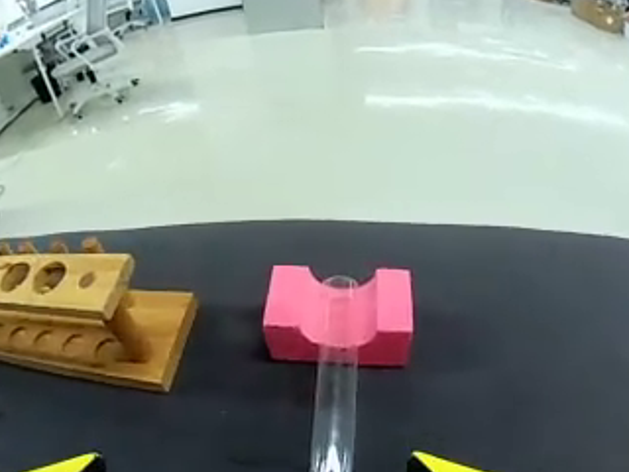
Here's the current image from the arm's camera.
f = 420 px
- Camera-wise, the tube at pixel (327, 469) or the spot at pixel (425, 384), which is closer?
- The tube at pixel (327, 469) is in front.
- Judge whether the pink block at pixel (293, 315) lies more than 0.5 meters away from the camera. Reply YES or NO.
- NO
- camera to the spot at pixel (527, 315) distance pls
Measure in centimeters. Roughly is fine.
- Roughly 25 centimeters.
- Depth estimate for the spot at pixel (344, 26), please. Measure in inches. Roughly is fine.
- 138 inches.
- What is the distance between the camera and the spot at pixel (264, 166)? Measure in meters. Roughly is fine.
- The spot at pixel (264, 166) sits about 1.88 meters away.
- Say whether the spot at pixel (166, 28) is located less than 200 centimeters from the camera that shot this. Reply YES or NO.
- NO
